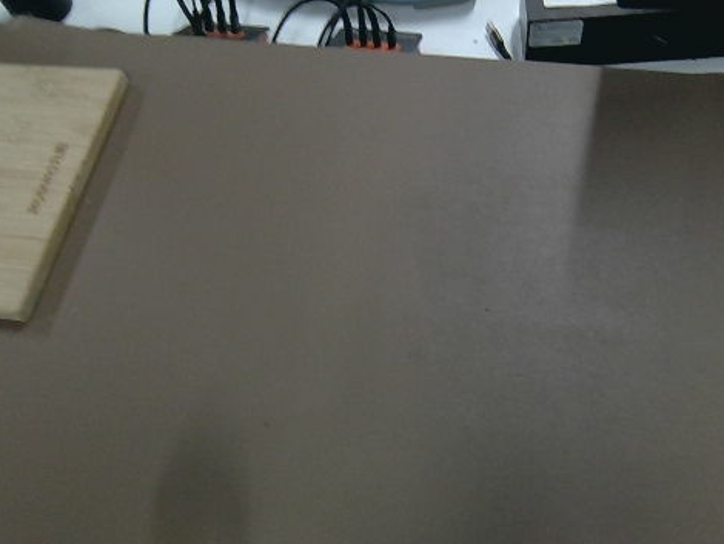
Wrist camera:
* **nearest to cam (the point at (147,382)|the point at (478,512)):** The point at (478,512).
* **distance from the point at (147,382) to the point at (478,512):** 24.9 cm.
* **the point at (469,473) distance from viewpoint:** 45.1 cm.
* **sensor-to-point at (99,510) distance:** 48.1 cm.
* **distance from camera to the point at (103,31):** 69.1 cm.
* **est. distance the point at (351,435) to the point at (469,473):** 8.2 cm.
